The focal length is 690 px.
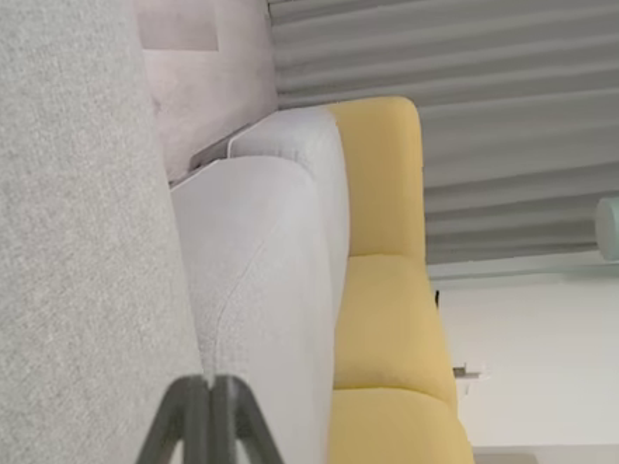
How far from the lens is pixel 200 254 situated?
77.9 cm

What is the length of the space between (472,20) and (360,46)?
52.6 centimetres

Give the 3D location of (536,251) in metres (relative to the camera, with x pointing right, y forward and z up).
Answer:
(1.166, 3.812, -0.116)

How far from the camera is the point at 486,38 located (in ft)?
11.748

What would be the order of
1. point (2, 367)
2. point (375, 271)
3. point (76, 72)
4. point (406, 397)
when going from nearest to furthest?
point (2, 367)
point (76, 72)
point (406, 397)
point (375, 271)

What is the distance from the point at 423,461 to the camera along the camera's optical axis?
1.421 metres

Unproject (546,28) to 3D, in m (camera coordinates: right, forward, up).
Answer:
(1.081, 3.557, 0.929)

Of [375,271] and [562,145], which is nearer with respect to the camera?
[375,271]

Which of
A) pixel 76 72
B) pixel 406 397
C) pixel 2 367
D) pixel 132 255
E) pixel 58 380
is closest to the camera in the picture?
pixel 2 367

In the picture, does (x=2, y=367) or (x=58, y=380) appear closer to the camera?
(x=2, y=367)

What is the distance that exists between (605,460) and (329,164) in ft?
3.787

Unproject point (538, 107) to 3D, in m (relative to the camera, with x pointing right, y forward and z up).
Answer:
(1.082, 3.635, 0.585)

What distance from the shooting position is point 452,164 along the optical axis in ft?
12.216

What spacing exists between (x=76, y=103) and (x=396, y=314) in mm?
2034

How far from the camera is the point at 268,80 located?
3.366 metres

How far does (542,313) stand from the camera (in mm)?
2994

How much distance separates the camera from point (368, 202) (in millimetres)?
2890

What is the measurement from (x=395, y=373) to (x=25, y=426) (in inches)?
66.48

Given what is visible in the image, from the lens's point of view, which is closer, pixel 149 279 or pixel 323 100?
pixel 149 279

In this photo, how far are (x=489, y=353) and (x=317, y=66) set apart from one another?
1.745 metres

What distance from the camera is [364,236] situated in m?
2.897

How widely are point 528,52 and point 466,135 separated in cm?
45.1

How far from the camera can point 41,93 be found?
22.4 cm
